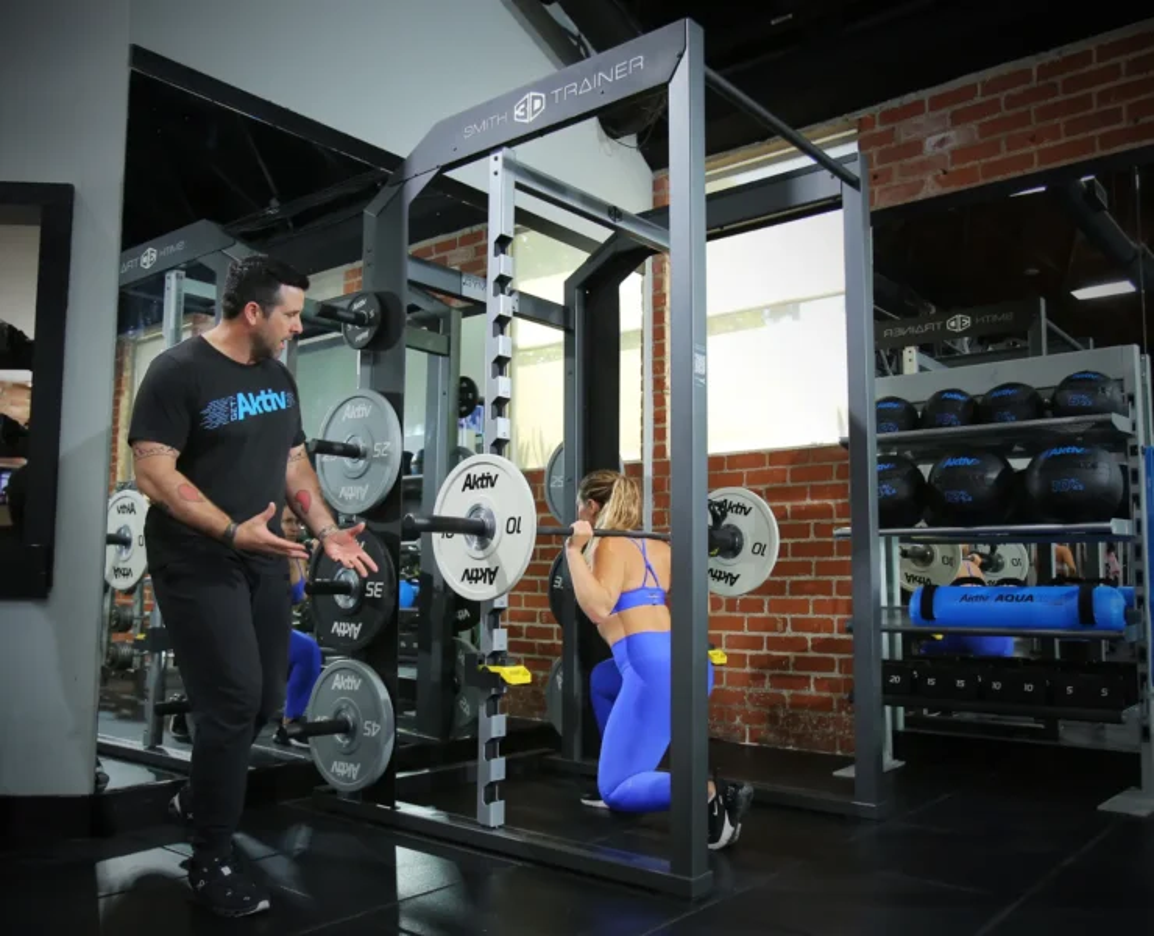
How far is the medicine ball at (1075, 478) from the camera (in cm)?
348.8
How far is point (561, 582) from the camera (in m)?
4.35
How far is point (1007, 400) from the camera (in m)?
3.78
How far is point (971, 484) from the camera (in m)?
3.76
